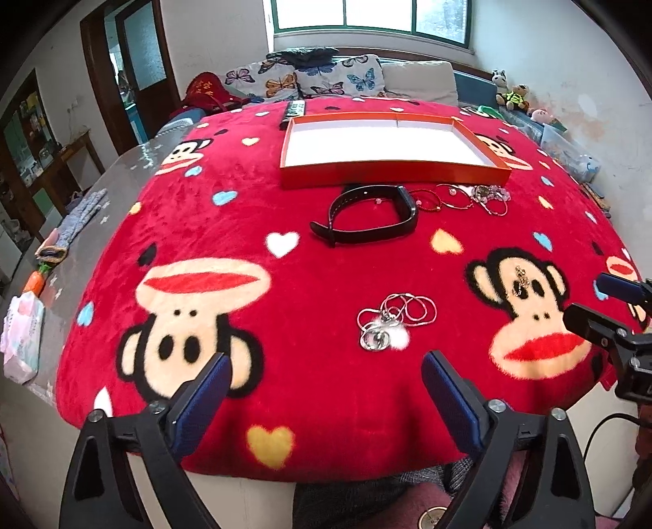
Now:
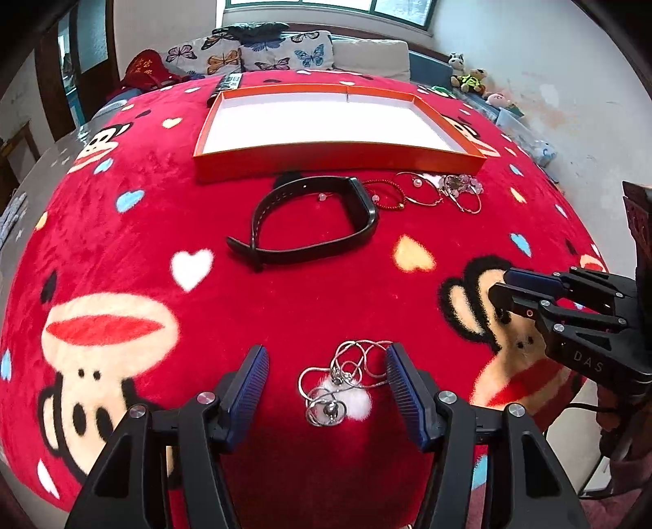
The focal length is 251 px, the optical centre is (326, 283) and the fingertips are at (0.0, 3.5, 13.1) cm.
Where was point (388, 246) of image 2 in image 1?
[426, 235]
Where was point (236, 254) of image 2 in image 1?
[316, 235]
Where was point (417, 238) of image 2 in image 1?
[450, 231]
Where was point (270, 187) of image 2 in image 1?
[339, 193]
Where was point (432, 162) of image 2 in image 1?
[467, 176]
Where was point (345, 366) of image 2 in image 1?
[391, 310]
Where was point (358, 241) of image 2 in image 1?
[405, 230]
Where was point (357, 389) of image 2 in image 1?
[399, 326]
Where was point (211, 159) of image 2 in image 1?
[292, 171]
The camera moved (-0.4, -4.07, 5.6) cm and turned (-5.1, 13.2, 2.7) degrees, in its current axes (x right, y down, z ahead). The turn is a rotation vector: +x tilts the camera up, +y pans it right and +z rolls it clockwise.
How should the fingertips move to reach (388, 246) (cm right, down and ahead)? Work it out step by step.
Match in image 1: (426, 235)
Lens distortion: too large to triangulate
Depth ≈ 16.8 cm
Right of the camera = (x - centre x) * depth / focal length = (388 - 326) * 16.8 / 251 = 4.1 cm
Down from the camera = (y - centre y) * depth / focal length = (246 - 283) * 16.8 / 251 = -2.5 cm
Offset = (right, down, depth) - fingertips = (4.1, -2.5, 16.8) - (0.0, 3.5, 13.1) = (4.1, -6.0, 3.7) cm
Between the fingers? no
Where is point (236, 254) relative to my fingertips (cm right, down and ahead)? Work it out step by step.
Match in image 1: (316, 235)
Lens distortion: small
With the camera's turn undone = (316, 235) rotated by (5.1, -13.2, -2.7) degrees = (253, 211)
Shift in y = 211 - 254 = -43 px
Pixels from centre = 211 - 283 = -72 px
Depth = (focal length * move down - pixels from centre * move ahead) / shift = (251 * (-4.07) - (-72) * 5.6) / (-43) = (-1021.57 - (-403.2)) / (-43) = -618.37 / (-43) = 14.4 cm
Right of the camera ≈ -5.4 cm
Down from the camera ≈ -1.7 cm
Offset = (right, down, depth) - fingertips = (-5.4, -1.7, 14.4) - (0.0, 3.5, 13.1) = (-5.4, -5.2, 1.3) cm
Between the fingers? no
